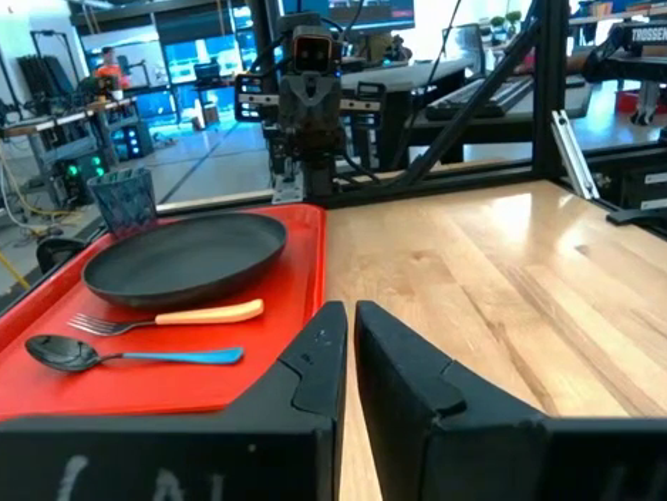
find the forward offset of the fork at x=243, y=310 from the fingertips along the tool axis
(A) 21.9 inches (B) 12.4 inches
B
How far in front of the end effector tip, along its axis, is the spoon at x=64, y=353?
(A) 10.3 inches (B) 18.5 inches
A
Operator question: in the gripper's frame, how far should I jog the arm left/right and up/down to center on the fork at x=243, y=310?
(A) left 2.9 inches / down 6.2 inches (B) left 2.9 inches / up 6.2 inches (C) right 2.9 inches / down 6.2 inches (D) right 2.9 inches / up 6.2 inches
A
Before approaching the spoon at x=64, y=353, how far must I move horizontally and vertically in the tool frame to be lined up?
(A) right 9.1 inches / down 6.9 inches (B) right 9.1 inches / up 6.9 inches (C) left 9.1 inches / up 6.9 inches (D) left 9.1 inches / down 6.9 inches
D
